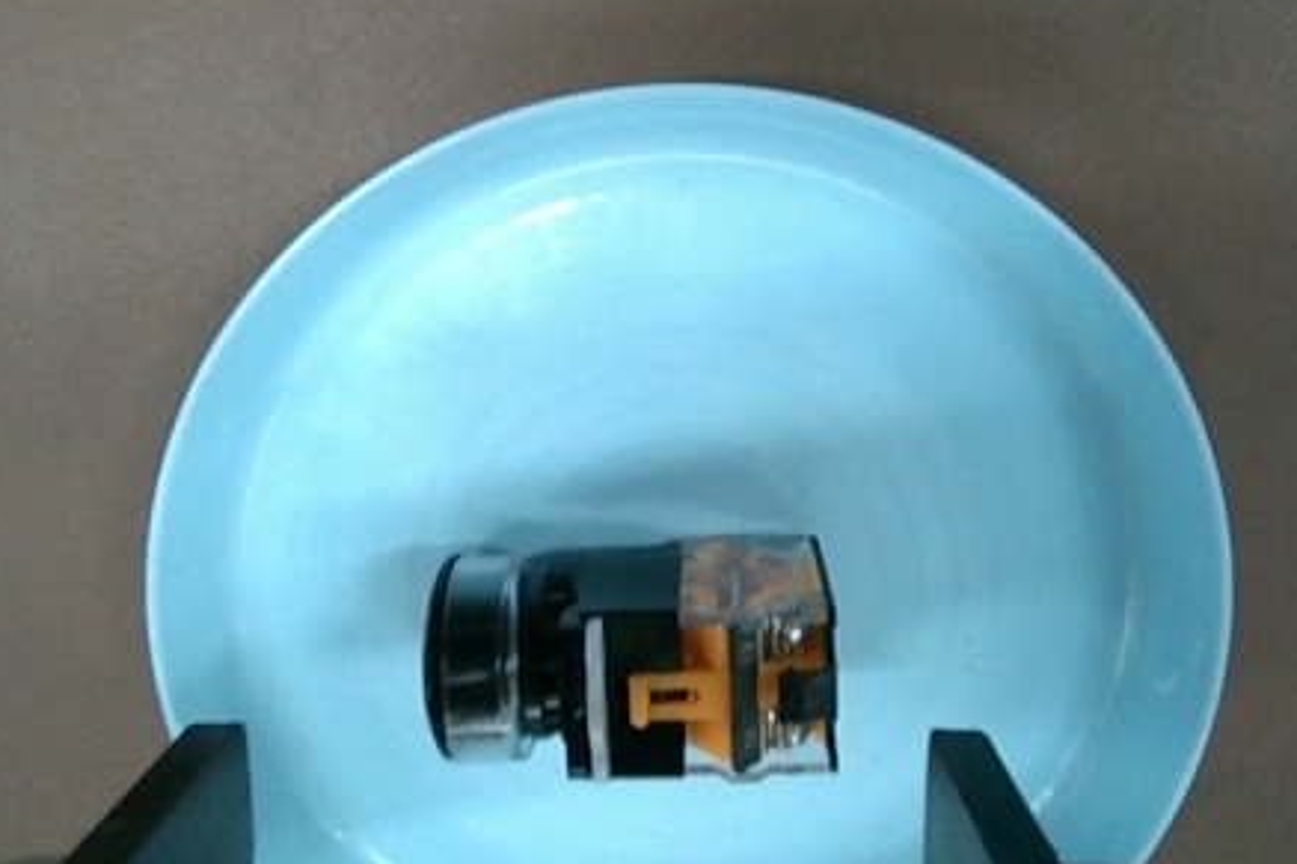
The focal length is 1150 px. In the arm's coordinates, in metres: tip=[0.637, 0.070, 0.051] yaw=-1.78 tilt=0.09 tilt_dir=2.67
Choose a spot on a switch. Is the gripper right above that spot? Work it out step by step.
Switch: at (648, 657)
Spot straight below the gripper: (595, 736)
Offset right in the image ≈ 0.009 m
Offset up in the image ≈ 0.012 m
Image right, in the arm's axes = (cos(yaw), sin(yaw)) = (cos(-1.78), sin(-1.78)) = (-0.208, -0.978)
Image up, in the arm's axes = (-sin(yaw), cos(yaw)) = (0.978, -0.208)
Move = offset right × image right + offset up × image up = 0.009 × (-0.208, -0.978) + 0.012 × (0.978, -0.208) = (0.010, -0.011) m
Goal = tip + move = (0.637, 0.070) + (0.010, -0.011) = (0.647, 0.059) m
Length of the move = √(0.010² + (-0.011)²) = 0.015 m
Lined up (within 0.02 m)? 0.015 < 0.02, so yes
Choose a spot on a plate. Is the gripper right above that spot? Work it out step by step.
Plate: at (681, 283)
Spot straight below the gripper: (595, 736)
Offset right in the image ≈ 0.015 m
Offset up in the image ≈ 0.068 m
Image right, in the arm's axes = (cos(yaw), sin(yaw)) = (cos(-1.78), sin(-1.78)) = (-0.208, -0.978)
Image up, in the arm's axes = (-sin(yaw), cos(yaw)) = (0.978, -0.208)
Move = offset right × image right + offset up × image up = 0.015 × (-0.208, -0.978) + 0.068 × (0.978, -0.208) = (0.063, -0.029) m
Goal = tip + move = (0.637, 0.070) + (0.063, -0.029) = (0.700, 0.041) m
Length of the move = √(0.063² + (-0.029)²) = 0.069 m
Lined up (within 0.02 m)? 0.069 ≥ 0.02, so no
